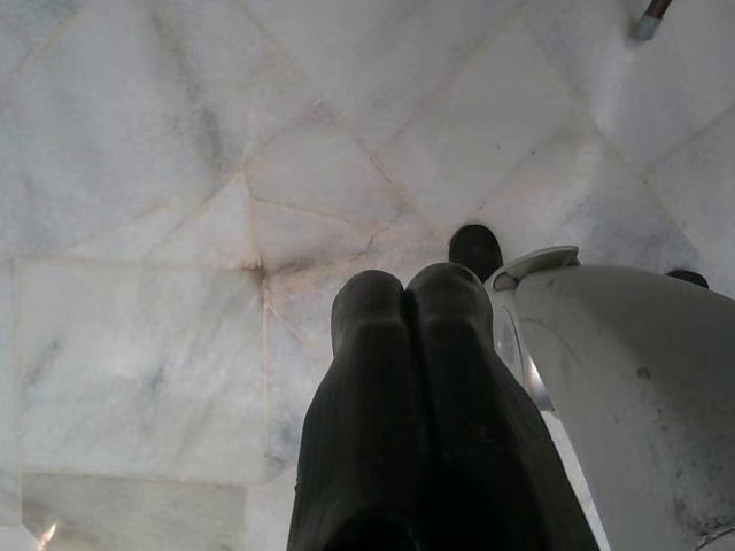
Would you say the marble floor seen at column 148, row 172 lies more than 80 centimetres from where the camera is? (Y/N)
N

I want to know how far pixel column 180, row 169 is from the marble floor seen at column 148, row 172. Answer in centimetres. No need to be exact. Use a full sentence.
Taking depth into account, pixel column 180, row 169 and the marble floor seen at column 148, row 172 are 5 centimetres apart.

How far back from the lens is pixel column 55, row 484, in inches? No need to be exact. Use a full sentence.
Looking through the camera, pixel column 55, row 484 is about 27 inches away.

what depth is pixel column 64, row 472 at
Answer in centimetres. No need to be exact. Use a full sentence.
Measured from the camera, pixel column 64, row 472 is 69 centimetres away.

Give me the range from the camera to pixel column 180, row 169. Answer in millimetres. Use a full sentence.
From where the picture was taken, pixel column 180, row 169 is about 634 millimetres away.

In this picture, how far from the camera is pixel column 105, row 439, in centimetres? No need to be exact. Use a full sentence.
The estimated depth of pixel column 105, row 439 from the camera is 68 centimetres.

